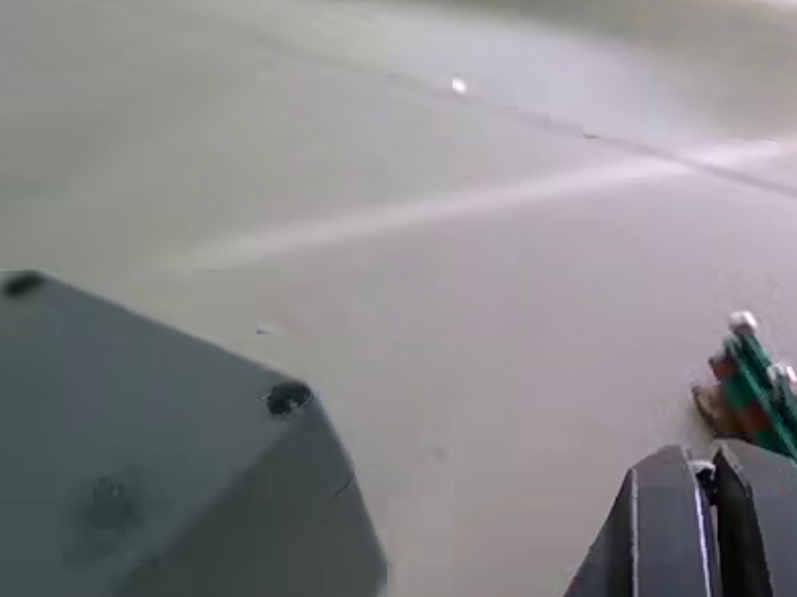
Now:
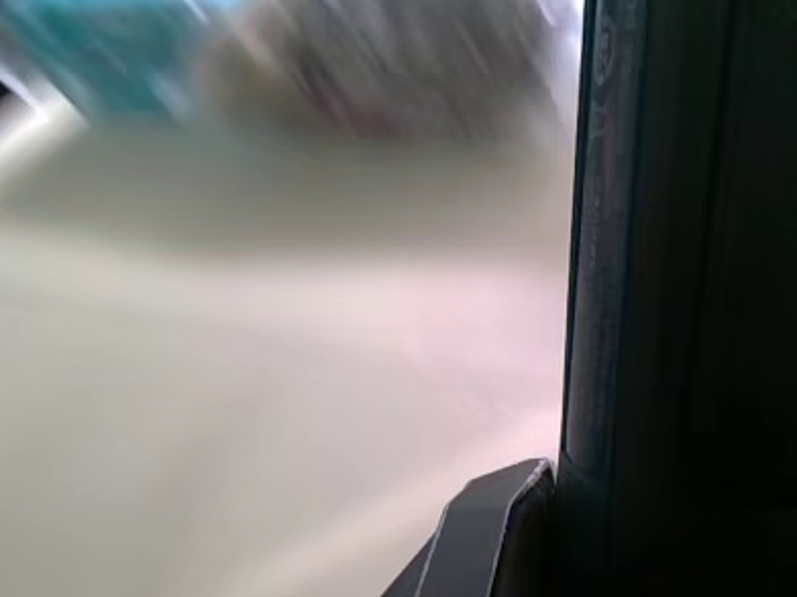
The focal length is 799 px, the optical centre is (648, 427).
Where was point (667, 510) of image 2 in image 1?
moved
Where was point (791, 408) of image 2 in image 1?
moved
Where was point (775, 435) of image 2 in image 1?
moved
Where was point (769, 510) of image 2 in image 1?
moved
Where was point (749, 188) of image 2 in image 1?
moved
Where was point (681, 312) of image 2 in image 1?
moved
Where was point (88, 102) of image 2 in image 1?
out of view
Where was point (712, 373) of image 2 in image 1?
moved
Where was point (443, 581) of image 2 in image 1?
on the gripper
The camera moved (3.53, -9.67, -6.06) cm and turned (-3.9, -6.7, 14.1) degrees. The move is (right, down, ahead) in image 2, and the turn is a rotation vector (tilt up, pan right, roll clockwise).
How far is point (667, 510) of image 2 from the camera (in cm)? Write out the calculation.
In image 1: it moved, so can't triangulate
Depth ≈ 7.1 cm
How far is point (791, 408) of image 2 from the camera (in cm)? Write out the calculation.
In image 1: it moved, so can't triangulate
Depth ≈ 6.8 cm
